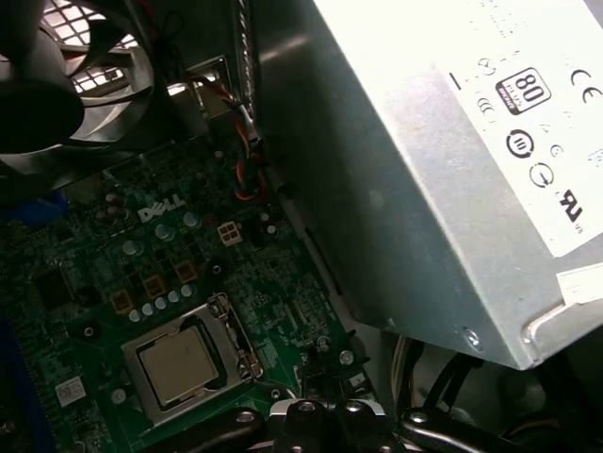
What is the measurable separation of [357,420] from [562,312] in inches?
2.32

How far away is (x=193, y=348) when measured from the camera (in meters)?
0.199

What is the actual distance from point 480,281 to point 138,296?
0.600 feet

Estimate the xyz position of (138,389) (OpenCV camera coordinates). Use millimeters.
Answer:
(-87, 84, 196)

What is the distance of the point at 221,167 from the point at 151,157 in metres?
0.042

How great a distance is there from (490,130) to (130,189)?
19.5cm

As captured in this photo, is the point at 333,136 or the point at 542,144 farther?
the point at 333,136

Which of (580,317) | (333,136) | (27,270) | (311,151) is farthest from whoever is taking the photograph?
(27,270)

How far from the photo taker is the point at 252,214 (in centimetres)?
22.0

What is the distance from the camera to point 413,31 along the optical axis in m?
0.086

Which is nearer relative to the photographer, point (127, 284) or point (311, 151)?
point (311, 151)

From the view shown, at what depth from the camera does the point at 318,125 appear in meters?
0.124

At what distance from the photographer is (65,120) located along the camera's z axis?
12.7 cm

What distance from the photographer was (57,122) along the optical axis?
0.414 feet

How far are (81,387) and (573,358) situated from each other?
0.915ft

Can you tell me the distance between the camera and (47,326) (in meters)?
0.200

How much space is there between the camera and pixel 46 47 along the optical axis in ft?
0.387

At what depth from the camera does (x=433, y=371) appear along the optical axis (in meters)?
0.222

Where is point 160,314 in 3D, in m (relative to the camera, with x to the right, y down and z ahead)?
(-0.078, 0.046, 0.204)

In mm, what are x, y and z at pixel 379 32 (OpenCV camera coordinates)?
(18, -46, 85)

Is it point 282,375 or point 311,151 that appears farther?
point 282,375

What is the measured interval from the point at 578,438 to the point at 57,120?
29.6 centimetres

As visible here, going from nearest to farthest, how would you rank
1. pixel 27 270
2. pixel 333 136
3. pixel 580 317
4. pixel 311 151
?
1. pixel 580 317
2. pixel 333 136
3. pixel 311 151
4. pixel 27 270
